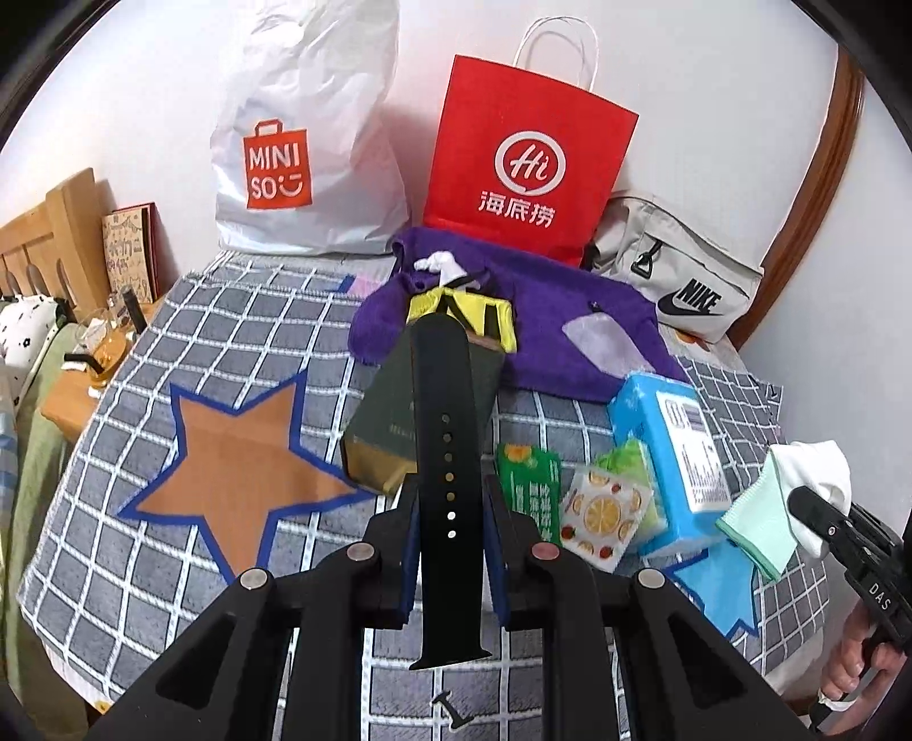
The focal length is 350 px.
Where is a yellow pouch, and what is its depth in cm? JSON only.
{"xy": [489, 317], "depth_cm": 32.9}
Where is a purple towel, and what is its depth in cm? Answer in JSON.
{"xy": [549, 294], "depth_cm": 43.3}
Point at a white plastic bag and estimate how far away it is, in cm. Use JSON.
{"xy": [308, 178], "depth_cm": 28.4}
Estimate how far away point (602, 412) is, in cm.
32.4
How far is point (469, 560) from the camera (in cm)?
10.2
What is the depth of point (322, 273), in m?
0.366
